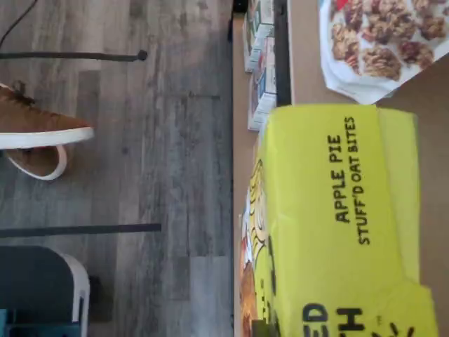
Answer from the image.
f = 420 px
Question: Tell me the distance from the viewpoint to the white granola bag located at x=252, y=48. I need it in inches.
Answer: 37.3

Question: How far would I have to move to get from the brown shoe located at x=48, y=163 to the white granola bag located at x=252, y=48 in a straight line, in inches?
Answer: 21.3

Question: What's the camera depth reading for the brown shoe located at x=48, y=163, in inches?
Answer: 39.1

